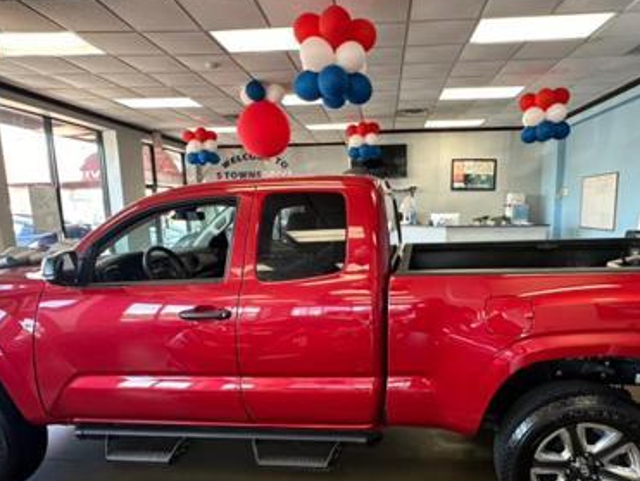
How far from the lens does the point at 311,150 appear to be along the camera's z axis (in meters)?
12.0

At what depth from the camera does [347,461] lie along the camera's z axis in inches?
96.2

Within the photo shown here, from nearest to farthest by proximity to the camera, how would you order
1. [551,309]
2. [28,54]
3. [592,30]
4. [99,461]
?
[551,309], [99,461], [592,30], [28,54]

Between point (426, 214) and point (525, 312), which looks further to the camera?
point (426, 214)

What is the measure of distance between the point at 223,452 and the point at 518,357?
1.88m

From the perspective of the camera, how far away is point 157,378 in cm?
208

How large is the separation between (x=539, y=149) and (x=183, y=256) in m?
9.94

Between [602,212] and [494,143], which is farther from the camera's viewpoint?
[494,143]

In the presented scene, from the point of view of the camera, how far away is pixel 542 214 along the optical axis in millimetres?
10111

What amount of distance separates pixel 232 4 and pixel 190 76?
2.43 meters

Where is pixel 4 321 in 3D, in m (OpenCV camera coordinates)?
(-1.43, 0.39, 2.20)

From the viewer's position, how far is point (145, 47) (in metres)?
5.27

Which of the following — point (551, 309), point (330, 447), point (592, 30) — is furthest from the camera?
point (592, 30)

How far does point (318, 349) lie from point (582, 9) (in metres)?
4.13

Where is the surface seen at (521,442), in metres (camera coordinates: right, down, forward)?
(0.83, 0.83, 1.66)

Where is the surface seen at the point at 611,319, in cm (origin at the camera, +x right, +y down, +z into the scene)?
(113, 31, 157)

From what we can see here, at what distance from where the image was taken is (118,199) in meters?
9.91

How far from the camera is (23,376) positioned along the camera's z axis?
86.3 inches

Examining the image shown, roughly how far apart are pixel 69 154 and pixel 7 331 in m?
7.68

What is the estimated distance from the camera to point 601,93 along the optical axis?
7028 mm

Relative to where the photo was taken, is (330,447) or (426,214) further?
(426,214)

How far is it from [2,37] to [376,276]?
17.0 feet

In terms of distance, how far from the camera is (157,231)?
2556 millimetres
